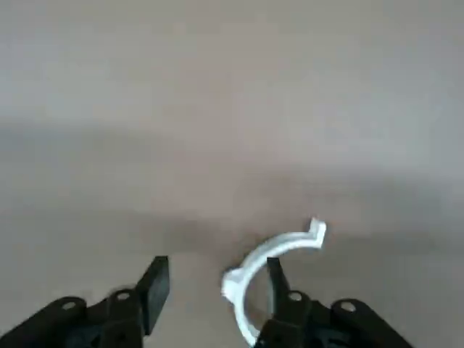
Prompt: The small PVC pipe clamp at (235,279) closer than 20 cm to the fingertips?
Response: Yes

